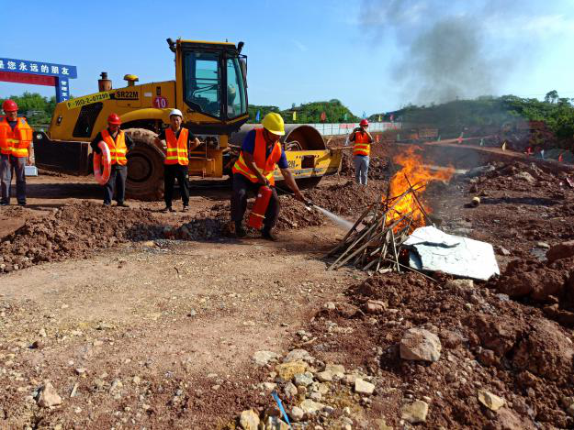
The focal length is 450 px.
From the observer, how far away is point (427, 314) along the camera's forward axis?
11.7 feet

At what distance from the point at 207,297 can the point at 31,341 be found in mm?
1435

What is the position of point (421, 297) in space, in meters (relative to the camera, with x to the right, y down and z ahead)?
(1.18, 0.73, 3.94)

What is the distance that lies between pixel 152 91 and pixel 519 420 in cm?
853

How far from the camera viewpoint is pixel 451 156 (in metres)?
18.3

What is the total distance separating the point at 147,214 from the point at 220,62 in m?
3.92

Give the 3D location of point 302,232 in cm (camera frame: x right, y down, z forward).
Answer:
(24, 26, 671)

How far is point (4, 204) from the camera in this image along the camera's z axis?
7716 millimetres

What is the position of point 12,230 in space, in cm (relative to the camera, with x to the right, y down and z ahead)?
(-392, 22, 637)

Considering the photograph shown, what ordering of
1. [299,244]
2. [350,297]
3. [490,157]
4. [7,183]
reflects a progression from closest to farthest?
[350,297], [299,244], [7,183], [490,157]

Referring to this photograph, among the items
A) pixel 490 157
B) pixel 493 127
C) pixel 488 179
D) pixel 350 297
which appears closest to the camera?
pixel 350 297

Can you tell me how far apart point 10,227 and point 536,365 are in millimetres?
6756

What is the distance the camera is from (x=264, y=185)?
19.9 feet

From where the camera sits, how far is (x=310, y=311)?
12.8 feet

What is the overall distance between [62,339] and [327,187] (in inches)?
298

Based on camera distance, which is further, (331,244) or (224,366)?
(331,244)

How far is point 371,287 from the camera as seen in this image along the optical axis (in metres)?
4.11

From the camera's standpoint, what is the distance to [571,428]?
2.64 meters

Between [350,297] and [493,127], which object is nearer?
[350,297]

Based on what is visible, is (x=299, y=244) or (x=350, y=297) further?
(x=299, y=244)

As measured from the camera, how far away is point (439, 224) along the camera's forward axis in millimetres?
7341

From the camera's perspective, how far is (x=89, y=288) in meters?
4.28

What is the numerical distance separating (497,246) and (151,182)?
627cm
